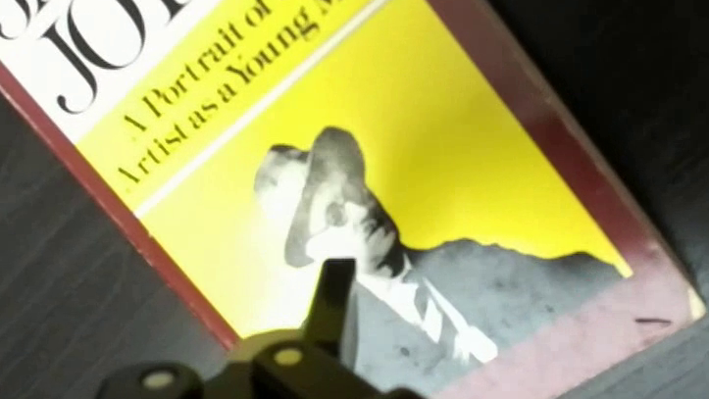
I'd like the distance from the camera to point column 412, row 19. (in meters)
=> Approx. 0.162 meters.
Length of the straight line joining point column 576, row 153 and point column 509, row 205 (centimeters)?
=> Approx. 2.0 centimeters.
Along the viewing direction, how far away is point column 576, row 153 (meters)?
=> Approx. 0.161 meters.
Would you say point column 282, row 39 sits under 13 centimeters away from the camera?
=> Nope.
